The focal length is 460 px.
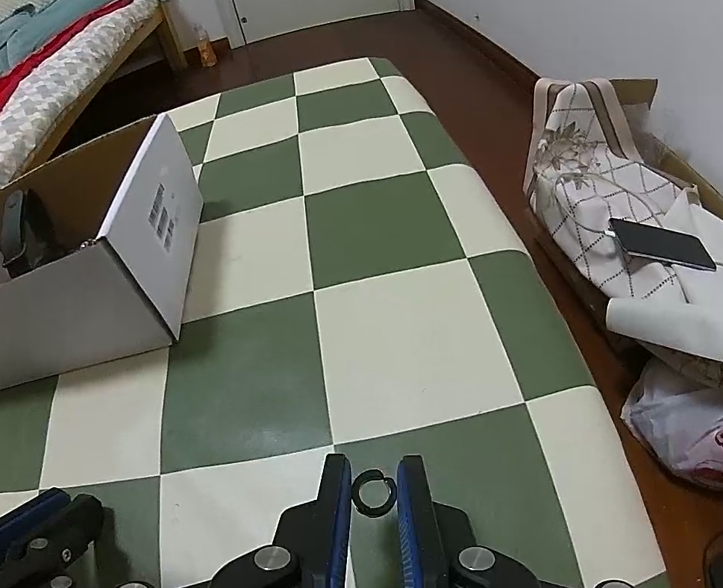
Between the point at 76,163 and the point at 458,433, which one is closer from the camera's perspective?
the point at 458,433

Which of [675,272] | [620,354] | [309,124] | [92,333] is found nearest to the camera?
[92,333]

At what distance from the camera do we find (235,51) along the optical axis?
1.96 metres

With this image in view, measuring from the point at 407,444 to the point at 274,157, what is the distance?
0.22 metres

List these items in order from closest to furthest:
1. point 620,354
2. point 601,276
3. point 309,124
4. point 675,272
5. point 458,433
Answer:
point 458,433
point 309,124
point 675,272
point 601,276
point 620,354

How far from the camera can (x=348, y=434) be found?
16.6 cm

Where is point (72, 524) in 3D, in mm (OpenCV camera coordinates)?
(-107, 80, 128)

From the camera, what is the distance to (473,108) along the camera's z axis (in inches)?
47.51

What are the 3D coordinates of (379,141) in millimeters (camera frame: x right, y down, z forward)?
(11, -103, 298)

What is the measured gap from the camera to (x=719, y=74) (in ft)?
1.63

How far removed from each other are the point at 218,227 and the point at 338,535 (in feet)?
0.71

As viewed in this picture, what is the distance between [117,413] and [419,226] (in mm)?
175

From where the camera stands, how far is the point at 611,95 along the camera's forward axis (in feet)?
1.97

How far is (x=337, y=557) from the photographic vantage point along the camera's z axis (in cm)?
7.6

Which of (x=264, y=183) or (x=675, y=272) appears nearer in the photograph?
(x=264, y=183)

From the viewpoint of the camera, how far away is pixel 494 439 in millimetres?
155

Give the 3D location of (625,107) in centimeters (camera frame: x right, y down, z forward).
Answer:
(42.3, -31.9, 61.9)

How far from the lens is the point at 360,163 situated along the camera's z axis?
11.13 inches

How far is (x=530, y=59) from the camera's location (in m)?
1.16

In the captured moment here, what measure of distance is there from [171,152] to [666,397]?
586mm

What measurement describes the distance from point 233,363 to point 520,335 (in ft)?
0.41

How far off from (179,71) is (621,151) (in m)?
2.04

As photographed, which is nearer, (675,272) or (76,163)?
(76,163)
